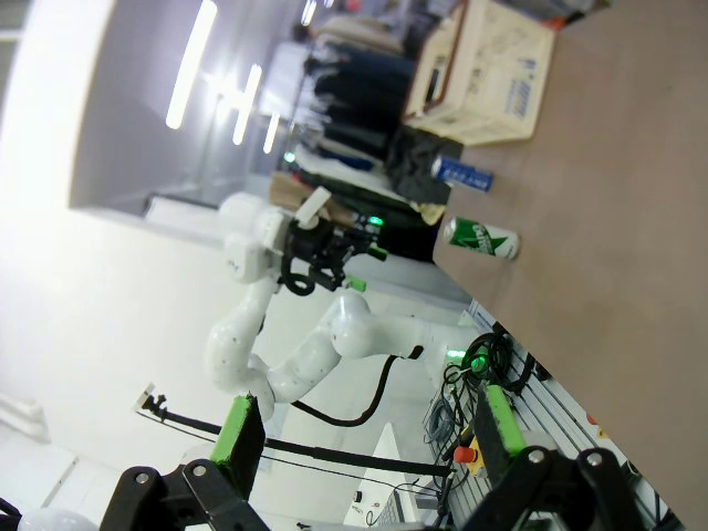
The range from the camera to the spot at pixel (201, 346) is 5.4 ft.
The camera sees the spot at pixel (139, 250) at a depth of 5.1 ft.
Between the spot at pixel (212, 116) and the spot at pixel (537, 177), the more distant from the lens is the spot at pixel (212, 116).
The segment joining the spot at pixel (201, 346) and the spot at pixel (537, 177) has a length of 4.9 ft.
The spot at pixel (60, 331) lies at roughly 5.4 ft from the camera.
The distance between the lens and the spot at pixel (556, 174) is 2.0 ft.
